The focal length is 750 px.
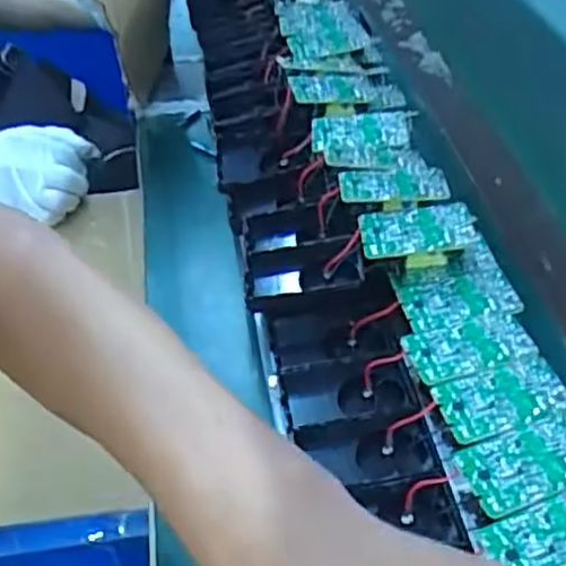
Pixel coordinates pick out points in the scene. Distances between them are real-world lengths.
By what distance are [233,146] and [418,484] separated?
321mm

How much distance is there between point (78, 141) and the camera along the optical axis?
70.5cm

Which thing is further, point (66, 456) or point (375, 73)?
point (375, 73)

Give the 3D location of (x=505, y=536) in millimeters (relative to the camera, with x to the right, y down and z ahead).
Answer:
(97, 110, 315)

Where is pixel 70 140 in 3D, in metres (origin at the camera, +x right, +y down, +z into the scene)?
(-0.195, -0.128, 0.709)

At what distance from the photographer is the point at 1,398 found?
1.817 feet

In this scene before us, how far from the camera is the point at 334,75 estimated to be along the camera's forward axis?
0.604m

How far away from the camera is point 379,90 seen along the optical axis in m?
0.610

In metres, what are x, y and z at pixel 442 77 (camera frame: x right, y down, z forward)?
(0.170, -0.216, 0.844)

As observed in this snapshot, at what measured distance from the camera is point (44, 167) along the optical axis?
685 millimetres

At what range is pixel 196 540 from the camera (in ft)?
0.870

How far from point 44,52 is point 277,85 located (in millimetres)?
738

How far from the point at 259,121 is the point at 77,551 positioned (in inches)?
13.70

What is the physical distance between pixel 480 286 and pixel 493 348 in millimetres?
52

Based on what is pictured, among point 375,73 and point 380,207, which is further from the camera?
point 375,73

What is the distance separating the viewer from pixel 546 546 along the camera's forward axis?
31.0cm

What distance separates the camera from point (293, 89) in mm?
571

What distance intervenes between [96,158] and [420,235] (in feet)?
1.300

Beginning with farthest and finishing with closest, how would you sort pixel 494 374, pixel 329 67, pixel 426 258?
1. pixel 329 67
2. pixel 426 258
3. pixel 494 374

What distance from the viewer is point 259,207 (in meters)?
0.514

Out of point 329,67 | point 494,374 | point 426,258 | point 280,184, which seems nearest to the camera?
point 494,374

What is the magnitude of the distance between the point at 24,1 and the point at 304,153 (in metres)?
0.790

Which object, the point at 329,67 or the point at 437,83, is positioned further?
the point at 437,83
